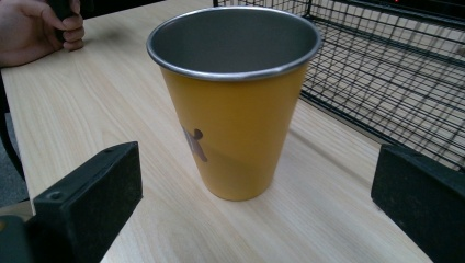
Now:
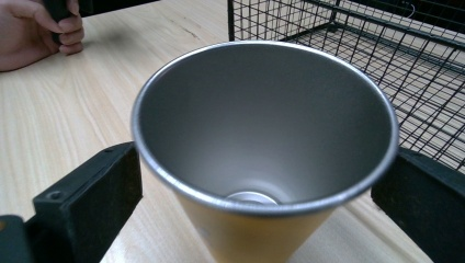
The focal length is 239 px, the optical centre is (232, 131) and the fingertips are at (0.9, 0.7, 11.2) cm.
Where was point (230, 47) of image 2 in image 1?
[214, 11]
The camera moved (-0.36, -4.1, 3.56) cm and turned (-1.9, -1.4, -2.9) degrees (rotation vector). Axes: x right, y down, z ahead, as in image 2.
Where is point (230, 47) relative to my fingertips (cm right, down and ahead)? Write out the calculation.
Same point in image 1: (214, 11)
Lens distortion: small
Corrected for the turn = (214, 11) rotated by (1.9, 1.4, 2.9) degrees = (226, 0)
Disparity in y = 0 - 47 = -47 px
Pixels from centre = 0 - 131 = -131 px
Depth = (focal length × move down - pixels from centre × move ahead) / disparity = (239 × (-4.1) - (-131) × 3.56) / (-47) = (-979.9 - (-466.36)) / (-47) = -513.54 / (-47) = 10.9 cm
Right of the camera = (x - centre x) × depth / focal length = (230 - 232) × 10.9 / 239 = -0.1 cm
Down from the camera = (y - centre y) × depth / focal length = (47 - 131) × 10.9 / 239 = -3.8 cm
Offset = (right, down, depth) - fingertips = (-0.1, -3.8, 10.9) - (0.9, 0.7, 11.2) = (-1.0, -4.5, -0.3) cm
Between the fingers? no
